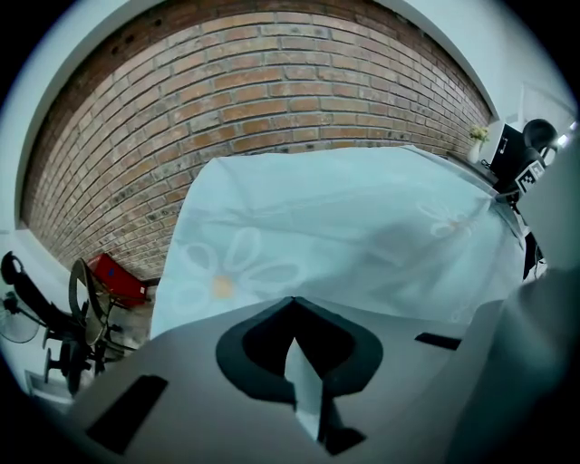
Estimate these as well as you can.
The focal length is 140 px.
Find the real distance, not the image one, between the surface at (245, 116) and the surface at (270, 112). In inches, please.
I get 3.6 inches.
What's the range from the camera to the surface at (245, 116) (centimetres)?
That's 38.1 centimetres.
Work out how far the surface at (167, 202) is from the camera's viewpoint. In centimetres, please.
Approximately 49.9 centimetres.
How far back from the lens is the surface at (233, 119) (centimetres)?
The surface at (233, 119) sits about 37.6 centimetres away.
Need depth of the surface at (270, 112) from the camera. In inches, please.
It's roughly 15.5 inches from the lens.
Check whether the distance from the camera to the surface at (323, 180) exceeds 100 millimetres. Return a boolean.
true
